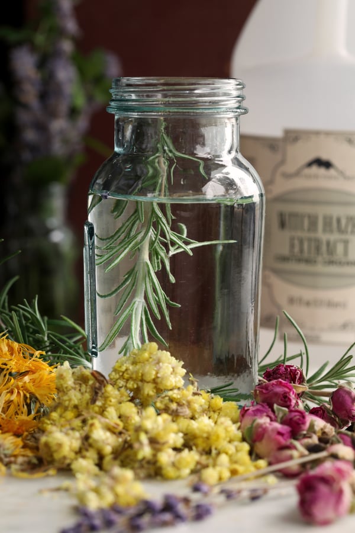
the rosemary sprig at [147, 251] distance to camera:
495 millimetres
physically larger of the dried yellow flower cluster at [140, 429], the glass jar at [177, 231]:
the glass jar
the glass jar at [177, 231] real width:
75 millimetres
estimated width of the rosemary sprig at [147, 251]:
57 millimetres
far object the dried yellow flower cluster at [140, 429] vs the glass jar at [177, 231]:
the glass jar
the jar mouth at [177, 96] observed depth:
488 millimetres
